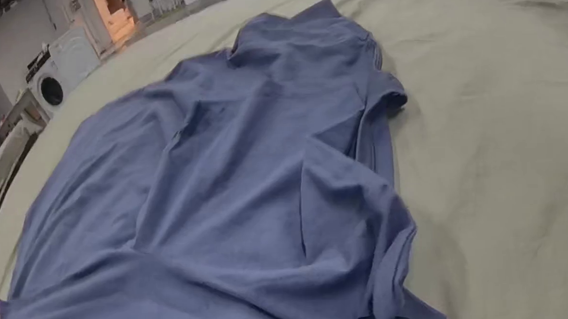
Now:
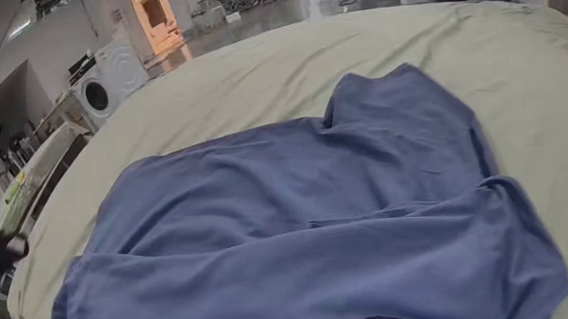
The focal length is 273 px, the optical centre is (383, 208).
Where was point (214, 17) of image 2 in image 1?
[172, 0]
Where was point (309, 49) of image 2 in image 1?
[241, 18]
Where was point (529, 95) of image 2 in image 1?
[467, 45]
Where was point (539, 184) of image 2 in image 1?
[465, 136]
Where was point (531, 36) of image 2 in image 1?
out of view
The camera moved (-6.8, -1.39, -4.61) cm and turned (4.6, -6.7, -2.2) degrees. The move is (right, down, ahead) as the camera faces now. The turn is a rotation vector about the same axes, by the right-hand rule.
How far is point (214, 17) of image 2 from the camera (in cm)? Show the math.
Match in image 1: (172, 0)
Lens distortion: too large to triangulate
Estimated depth ≈ 436.3 cm
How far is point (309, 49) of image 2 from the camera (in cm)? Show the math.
Match in image 1: (241, 18)
Lens distortion: too large to triangulate
Estimated depth ≈ 59.2 cm
